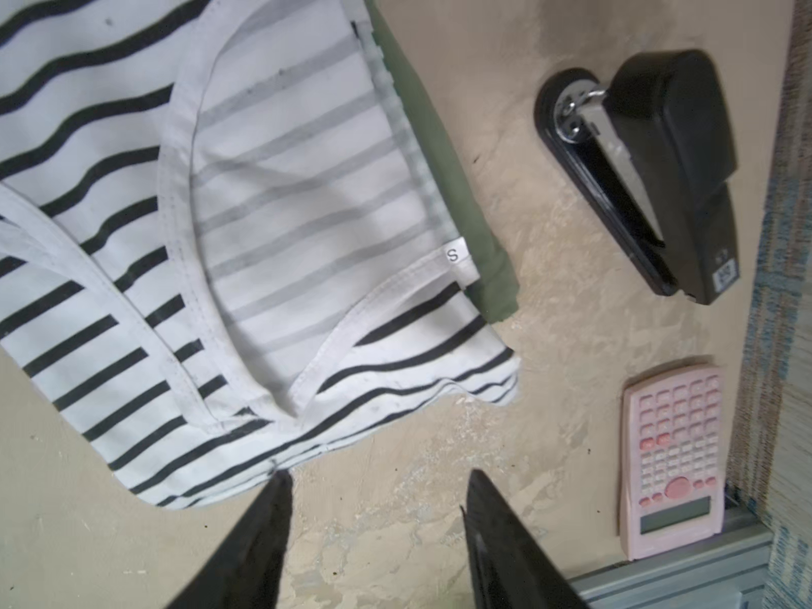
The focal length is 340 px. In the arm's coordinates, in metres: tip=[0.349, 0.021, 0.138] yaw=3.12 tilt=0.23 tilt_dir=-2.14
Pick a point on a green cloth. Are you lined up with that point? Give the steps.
Green cloth: at (492, 293)
Going straight down, the gripper lands at: (365, 374)
Gap right in the picture ≈ 0.072 m
Gap up in the picture ≈ 0.029 m
Picture right, in the arm's axes = (cos(yaw), sin(yaw)) = (cos(3.12), sin(3.12)) = (-1.000, 0.022)
Picture up, in the arm's axes = (-sin(yaw), cos(yaw)) = (-0.022, -1.000)
Move = gap right · picture right + gap up · picture up = 0.072 · (-1.000, 0.022) + 0.029 · (-0.022, -1.000) = (-0.073, -0.027) m
Goal = tip + move = (0.349, 0.021) + (-0.073, -0.027) = (0.276, -0.006) m
Length of the move = √((-0.073)² + (-0.027)²) = 0.078 m
Lined up (within 0.02 m)? 0.078 ≥ 0.02, so no
